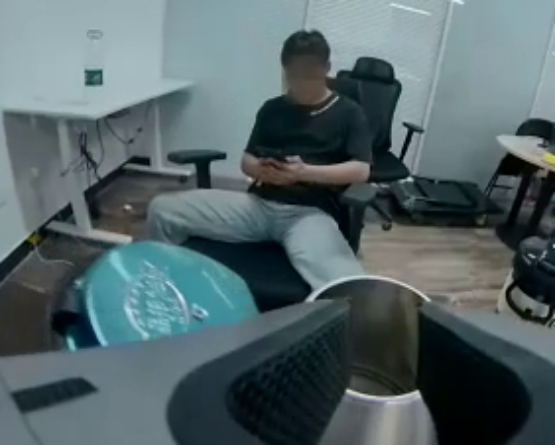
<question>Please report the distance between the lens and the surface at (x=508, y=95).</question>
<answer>1.92 meters</answer>
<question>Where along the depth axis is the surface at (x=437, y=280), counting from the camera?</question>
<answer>1.60 meters</answer>
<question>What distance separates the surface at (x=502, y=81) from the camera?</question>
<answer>1.87 meters</answer>
